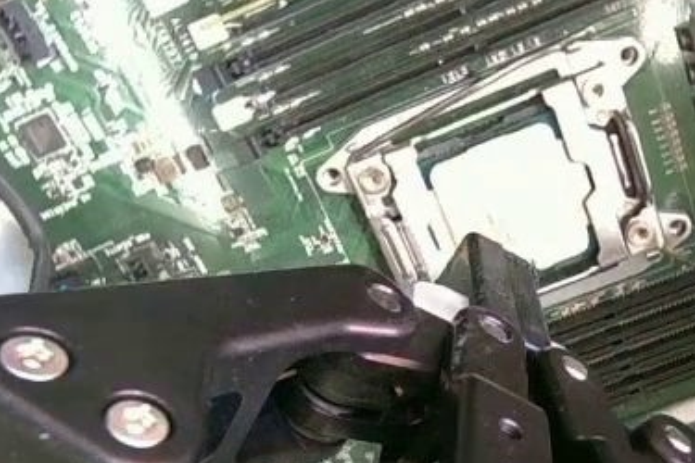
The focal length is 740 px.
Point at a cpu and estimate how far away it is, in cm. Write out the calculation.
Location: (514, 189)
Opposite edges: (455, 233), (586, 176)
Apparent size = sqrt((586 - 455)^2 + (233 - 176)^2) = 143 px
Physical size: about 4.3 cm
Distance = focal length * physical size / apparent size = 740 * 4.3 / 143 = 22.3 cm
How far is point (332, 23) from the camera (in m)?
0.205
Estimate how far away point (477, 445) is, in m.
0.089
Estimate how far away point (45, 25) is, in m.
0.206
